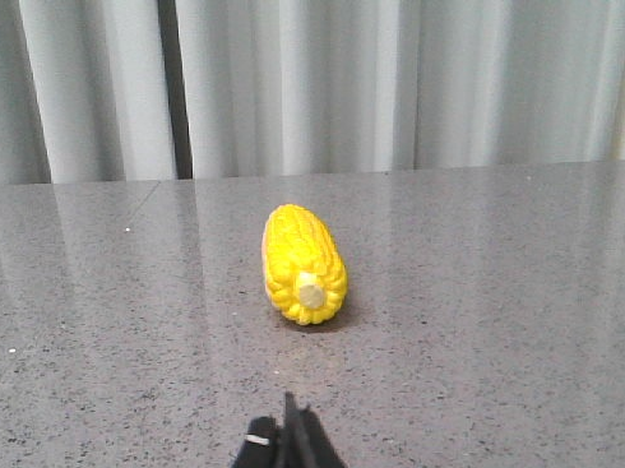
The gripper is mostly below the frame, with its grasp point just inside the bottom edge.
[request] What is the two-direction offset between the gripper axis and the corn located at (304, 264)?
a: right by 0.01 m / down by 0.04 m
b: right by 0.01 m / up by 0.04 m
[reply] a: right by 0.01 m / down by 0.04 m
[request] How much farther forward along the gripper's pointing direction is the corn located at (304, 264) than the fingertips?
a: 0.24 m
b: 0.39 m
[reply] a: 0.24 m
